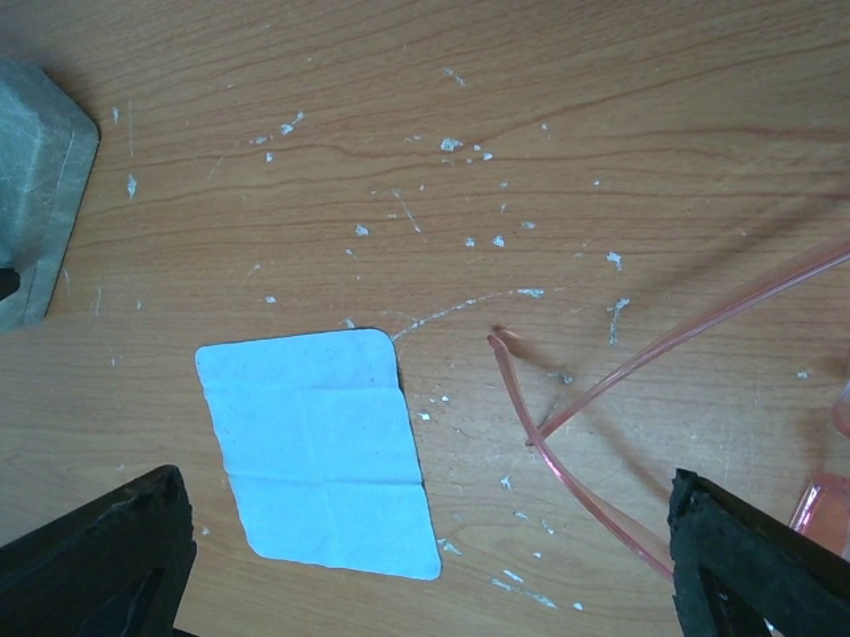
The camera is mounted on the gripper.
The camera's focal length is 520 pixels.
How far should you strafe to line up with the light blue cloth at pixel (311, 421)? 64 mm left, more or less.
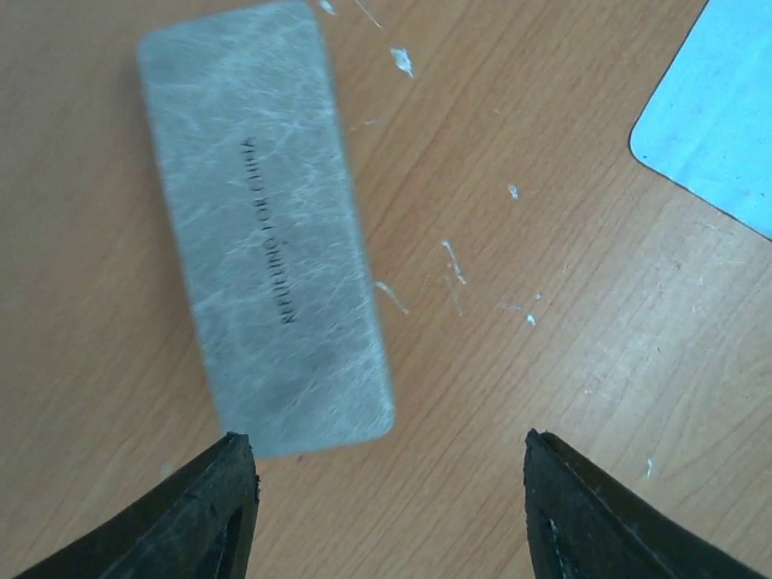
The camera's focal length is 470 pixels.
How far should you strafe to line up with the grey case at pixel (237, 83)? 53 mm left, more or less.
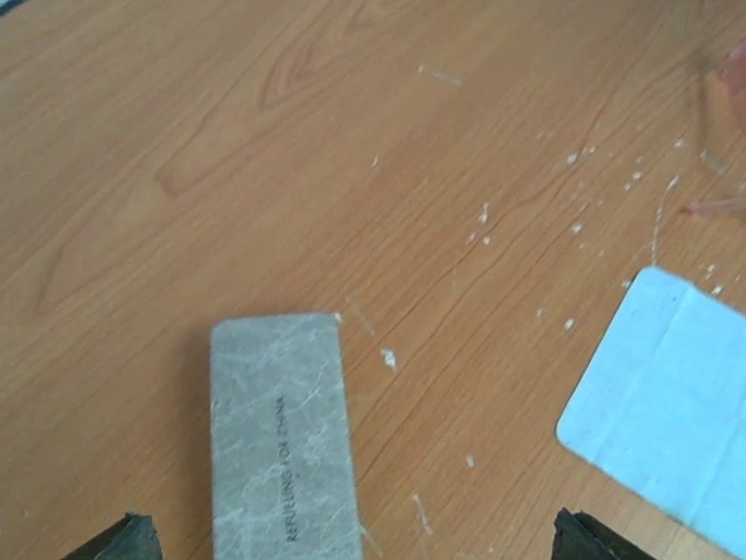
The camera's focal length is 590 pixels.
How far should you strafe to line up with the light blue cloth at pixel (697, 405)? 192 mm right, more or less.
